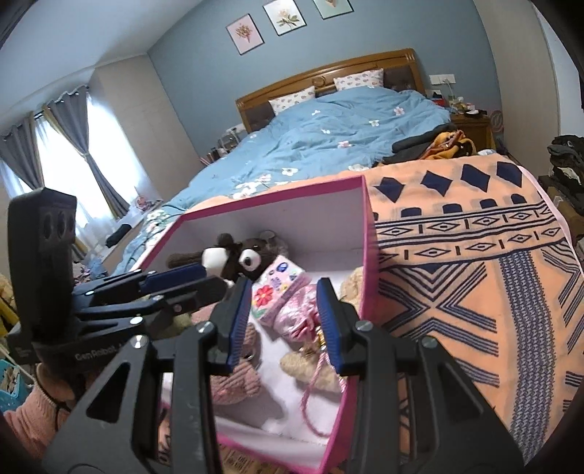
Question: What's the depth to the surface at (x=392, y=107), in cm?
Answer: 118.9 centimetres.

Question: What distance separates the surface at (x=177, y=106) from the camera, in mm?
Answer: 2381 millimetres.

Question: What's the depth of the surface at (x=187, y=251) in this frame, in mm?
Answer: 352 millimetres.

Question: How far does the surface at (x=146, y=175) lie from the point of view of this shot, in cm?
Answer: 215.6 centimetres.

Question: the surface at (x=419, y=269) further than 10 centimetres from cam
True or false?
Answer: True.

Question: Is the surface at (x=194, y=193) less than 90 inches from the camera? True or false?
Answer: True.

